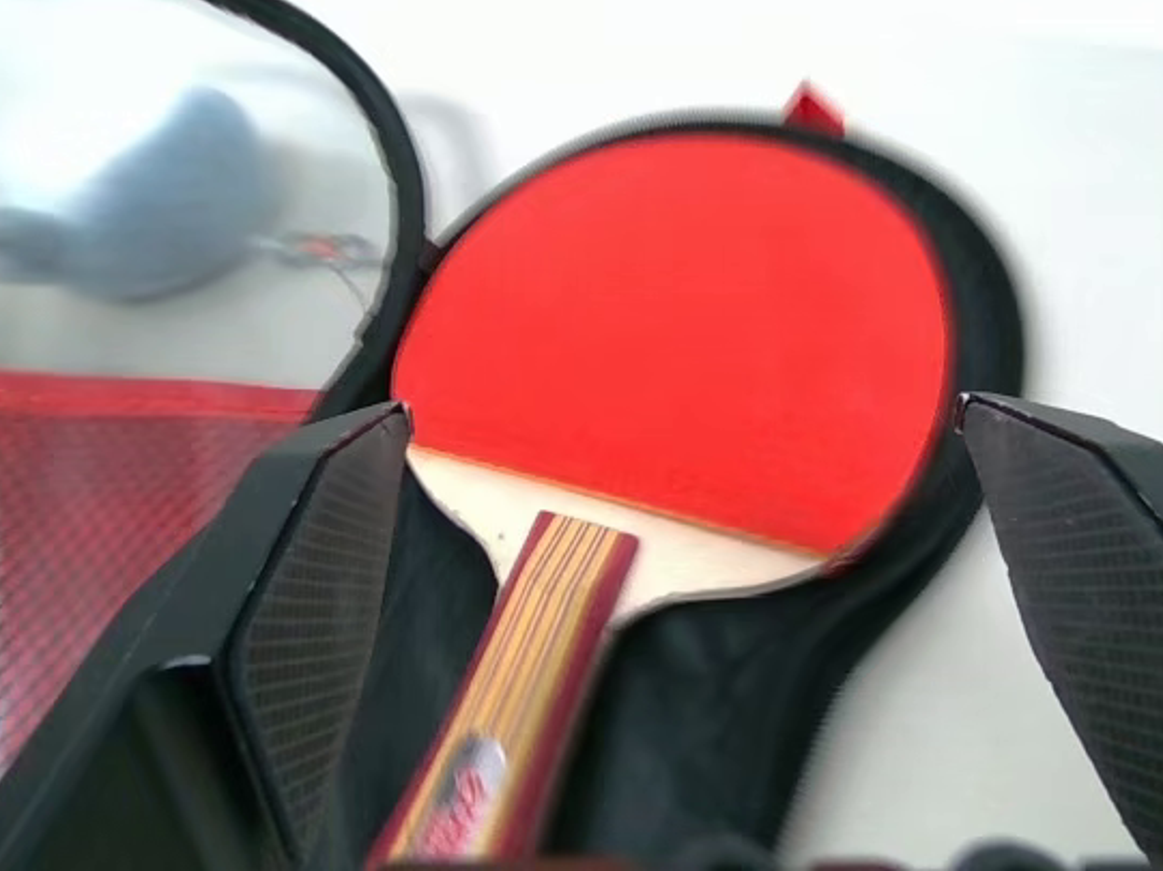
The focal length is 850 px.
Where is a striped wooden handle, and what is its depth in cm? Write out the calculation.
Location: (478, 796)
Opposite edges: (463, 683), (567, 734)
Span in pixels = √((567 - 463)² + (734 - 683)²) = 116 px
Real span ≈ 2.3 cm
Depth = focal length · real span / span in pixels = 850 · 2.3 / 116 = 16.9 cm
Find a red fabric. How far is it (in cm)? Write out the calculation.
Location: (693, 327)
Opposite edges: (447, 251), (946, 389)
Span in pixels = √((946 - 447)² + (389 - 251)²) = 518 px
Real span ≈ 14.6 cm
Depth = focal length · real span / span in pixels = 850 · 14.6 / 518 = 24.0 cm
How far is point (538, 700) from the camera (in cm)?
17.0
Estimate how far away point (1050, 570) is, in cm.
8.5
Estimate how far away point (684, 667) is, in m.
0.19
